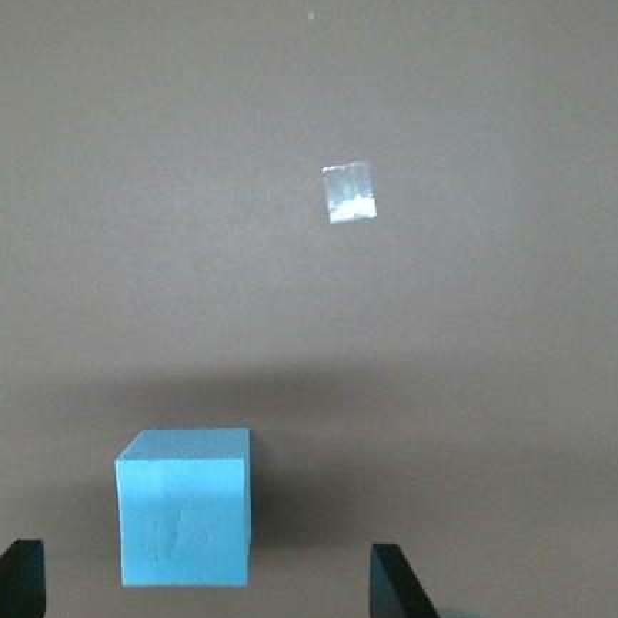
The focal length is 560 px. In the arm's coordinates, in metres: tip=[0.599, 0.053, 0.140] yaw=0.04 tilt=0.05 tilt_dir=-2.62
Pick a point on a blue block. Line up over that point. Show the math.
Blue block: pixel (180, 477)
Spot straight below the gripper: (230, 460)
Error right in the picture ~ -0.022 m
Error up in the picture ~ -0.007 m
Picture right, in the arm's axes = (cos(yaw), sin(yaw)) = (cos(0.04), sin(0.04)) = (0.999, 0.040)
Picture up, in the arm's axes = (-sin(yaw), cos(yaw)) = (-0.040, 0.999)
Move = error right * picture right + error up * picture up = -0.022 * (0.999, 0.040) + (-0.007) * (-0.040, 0.999) = (-0.022, -0.008) m
Goal = tip + move = (0.599, 0.053) + (-0.022, -0.008) = (0.577, 0.045) m
Length of the move = sqrt((-0.022)**2 + (-0.008)**2) = 0.023 m
Lined up before the move (within 0.02 m)? 0.023 >= 0.02, so no
